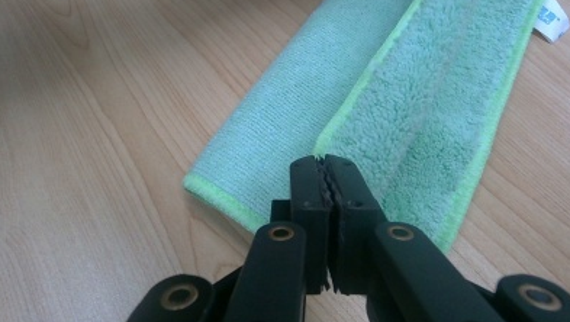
how far away is the tag at (x=551, y=16) from the point at (x=544, y=256) -> 0.152 metres
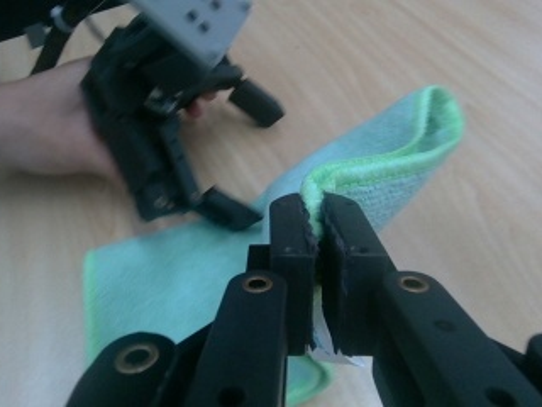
how far away is the point at (x=34, y=351) from the point at (x=209, y=89) -> 0.193 metres
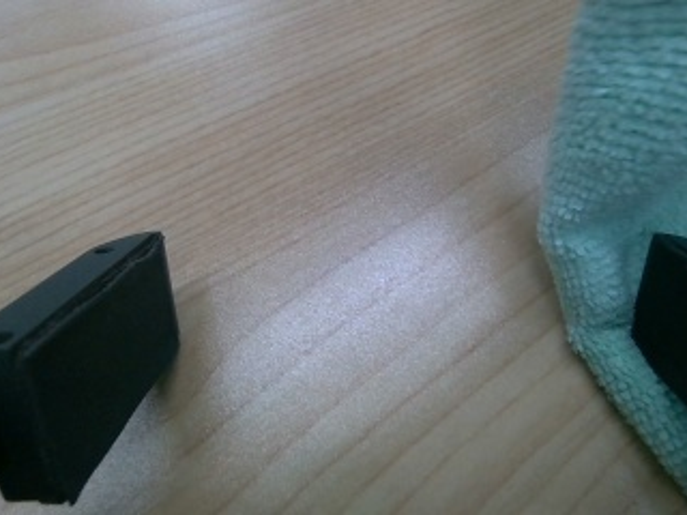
how far away is the point at (x=522, y=260) from the point at (x=41, y=28) -> 0.143 metres
